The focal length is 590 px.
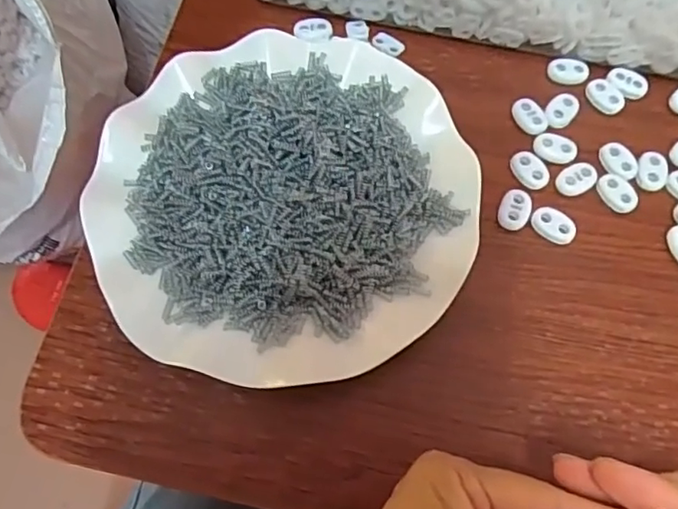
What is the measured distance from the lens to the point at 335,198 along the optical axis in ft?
0.953

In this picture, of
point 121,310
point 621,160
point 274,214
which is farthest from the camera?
point 621,160

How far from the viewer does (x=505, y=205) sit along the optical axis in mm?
305

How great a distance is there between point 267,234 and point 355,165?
57 millimetres

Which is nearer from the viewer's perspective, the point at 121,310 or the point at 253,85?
the point at 121,310

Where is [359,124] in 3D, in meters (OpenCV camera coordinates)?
(0.011, -0.067, 0.305)

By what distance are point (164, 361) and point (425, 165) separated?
0.157m

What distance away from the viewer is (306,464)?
0.859ft

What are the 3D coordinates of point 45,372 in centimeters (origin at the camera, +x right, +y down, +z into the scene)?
(-13.7, 5.5, 27.2)

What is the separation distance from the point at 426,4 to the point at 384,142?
0.093 metres

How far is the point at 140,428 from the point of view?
26.9 centimetres

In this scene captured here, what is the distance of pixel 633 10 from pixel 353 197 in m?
0.197

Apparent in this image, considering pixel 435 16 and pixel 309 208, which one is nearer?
pixel 309 208

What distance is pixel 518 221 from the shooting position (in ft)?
0.996

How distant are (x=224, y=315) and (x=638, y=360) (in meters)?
0.197

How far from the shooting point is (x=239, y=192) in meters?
0.290

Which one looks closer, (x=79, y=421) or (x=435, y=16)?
(x=79, y=421)

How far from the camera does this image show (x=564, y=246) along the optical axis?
0.304 m

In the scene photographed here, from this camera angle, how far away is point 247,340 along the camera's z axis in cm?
26.4

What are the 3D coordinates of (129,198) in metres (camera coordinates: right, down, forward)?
(-0.102, -0.027, 0.283)

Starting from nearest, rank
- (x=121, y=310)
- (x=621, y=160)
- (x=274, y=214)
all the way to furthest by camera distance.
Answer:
(x=121, y=310) → (x=274, y=214) → (x=621, y=160)

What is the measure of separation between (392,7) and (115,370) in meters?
0.249

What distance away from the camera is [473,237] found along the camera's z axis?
11.10 inches
